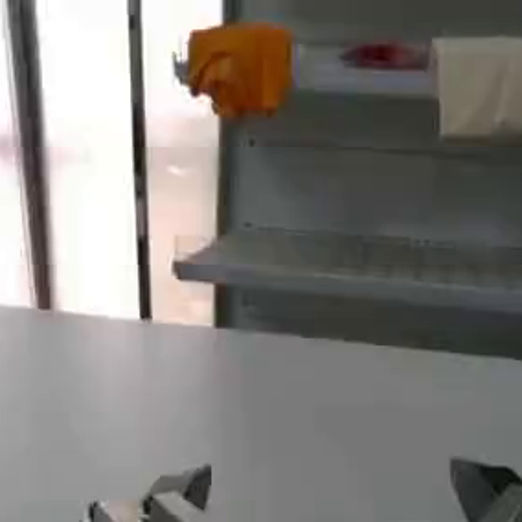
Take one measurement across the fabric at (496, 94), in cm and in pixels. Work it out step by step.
Actual size ~ 15.8 cm
Endpoints: (496, 37), (496, 136)
Size in the image = 136 - 37 = 99 px
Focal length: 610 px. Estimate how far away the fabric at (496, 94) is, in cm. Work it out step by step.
Depth = focal length * actual size / size in the image = 610 * 15.8 / 99 = 97.4 cm
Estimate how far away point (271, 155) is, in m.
1.465
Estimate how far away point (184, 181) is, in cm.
174.7
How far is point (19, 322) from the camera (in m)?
0.633
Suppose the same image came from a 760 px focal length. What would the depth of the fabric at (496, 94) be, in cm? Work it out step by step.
Depth = focal length * actual size / size in the image = 760 * 15.8 / 99 = 121.3 cm
